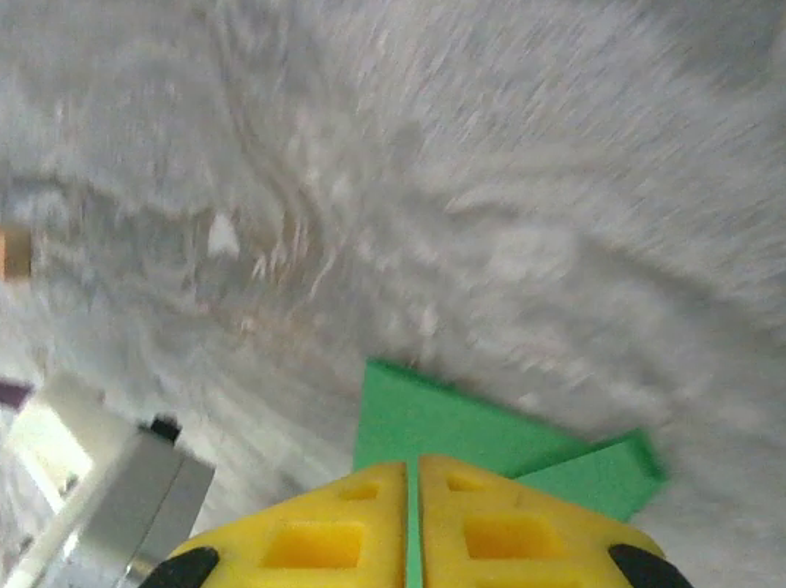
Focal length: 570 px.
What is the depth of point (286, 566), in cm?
6.9
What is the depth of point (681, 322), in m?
0.12
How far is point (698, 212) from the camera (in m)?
0.12
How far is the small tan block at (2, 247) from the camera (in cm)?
36.6
